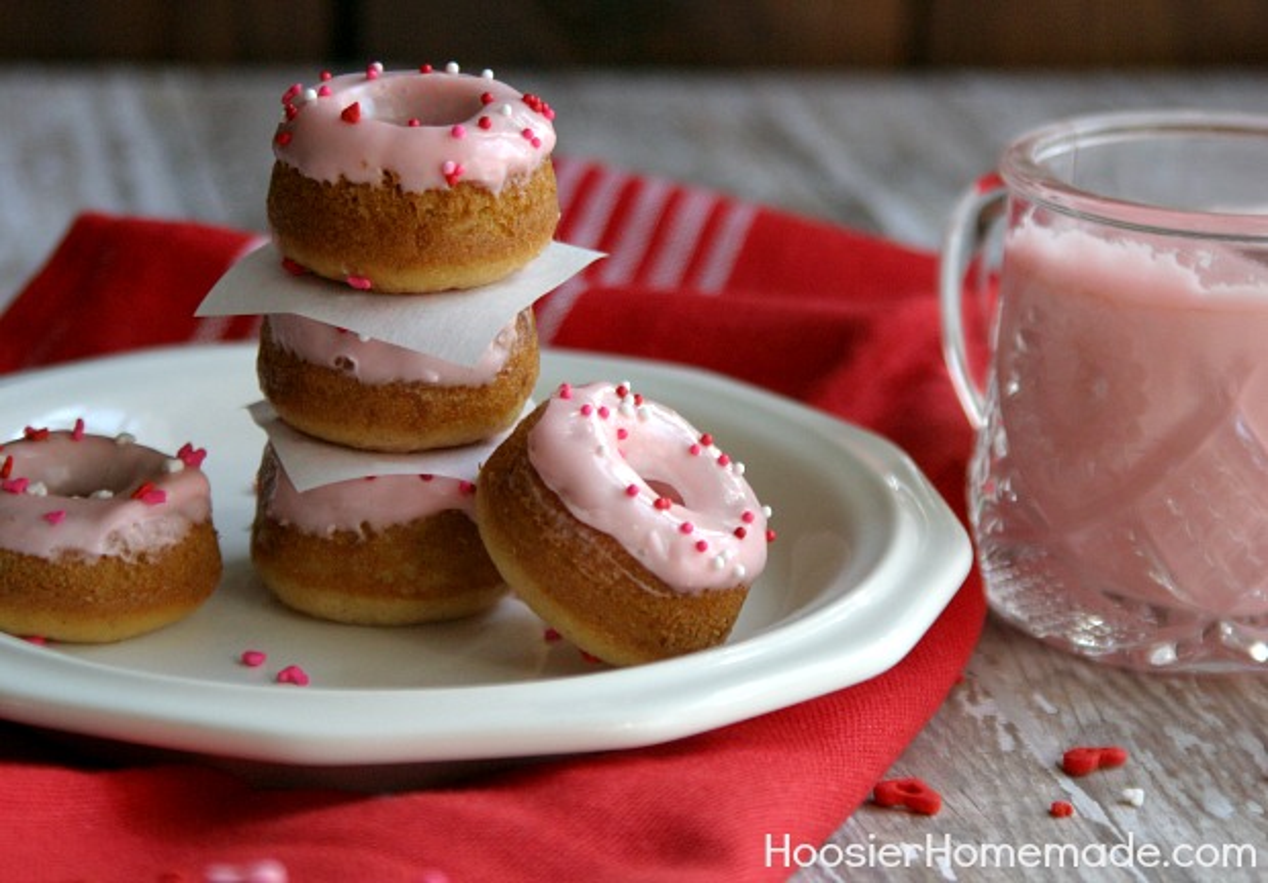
Between the glazed doughnut at pixel column 622, row 524 and the point at column 129, row 291, how much farther out is the latter? Reply in plain English.
Answer: The point at column 129, row 291 sits 19.2 centimeters further back.
Between the point at column 551, row 593 and the mug handle at pixel column 956, row 283, how much farther out is the latter? Reply in plain English.
Answer: The mug handle at pixel column 956, row 283 sits 10.4 centimeters further back.
Looking at this photo, what's the depth of the doughnut with red sprinkles at pixel column 651, row 485? Reply in plain English.
Answer: It's 52.8 centimeters away.
distance from camera to the pink icing at pixel column 414, row 129? Reply in plain English.
Answer: About 50.4 centimeters.
Tell me the distance from the camera to the point at column 1084, row 281. Reply in plain English.
Answer: The camera is 52.5 centimeters from the point at column 1084, row 281.
how far away is the point at column 39, row 446 from the camera in this shot
Reply in plain English.
Answer: That's 53.1 centimeters.
What distance is there between the pink icing at pixel column 414, row 129 and the glazed doughnut at pixel column 622, row 524? Reply in plain English.
Answer: My estimate is 8.3 centimeters.
